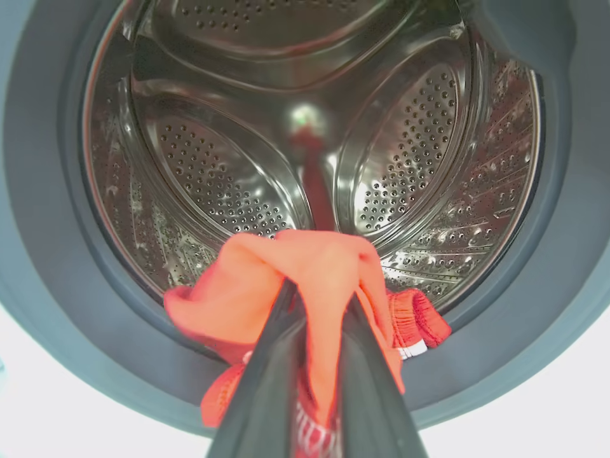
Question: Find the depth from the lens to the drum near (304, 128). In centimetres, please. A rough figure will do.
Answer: Estimated at 43 centimetres.

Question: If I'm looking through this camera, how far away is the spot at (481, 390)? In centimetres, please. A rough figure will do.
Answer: Roughly 20 centimetres.

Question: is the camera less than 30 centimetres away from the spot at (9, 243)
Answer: Yes

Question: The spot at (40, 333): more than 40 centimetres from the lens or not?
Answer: No

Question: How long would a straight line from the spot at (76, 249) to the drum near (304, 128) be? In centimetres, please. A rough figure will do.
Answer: About 32 centimetres, straight-line.

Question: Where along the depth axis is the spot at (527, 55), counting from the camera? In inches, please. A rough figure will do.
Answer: The camera is 6 inches from the spot at (527, 55).

